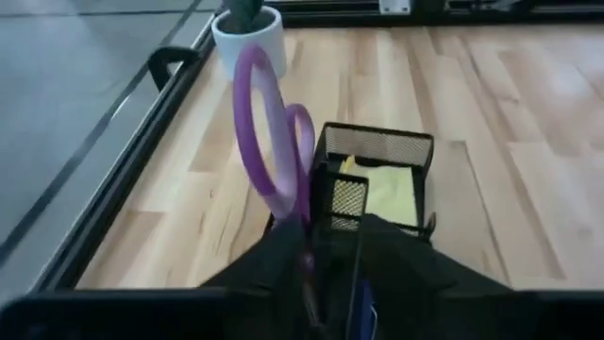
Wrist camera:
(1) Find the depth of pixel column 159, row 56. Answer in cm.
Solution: roughly 50.5 cm
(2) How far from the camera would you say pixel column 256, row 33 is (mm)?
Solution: roughly 409 mm
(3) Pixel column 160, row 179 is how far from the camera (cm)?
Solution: roughly 37.1 cm
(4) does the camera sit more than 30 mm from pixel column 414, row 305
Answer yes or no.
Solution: yes
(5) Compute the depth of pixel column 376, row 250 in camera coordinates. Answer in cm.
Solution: roughly 8.6 cm
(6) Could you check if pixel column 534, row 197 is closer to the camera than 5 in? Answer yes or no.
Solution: no
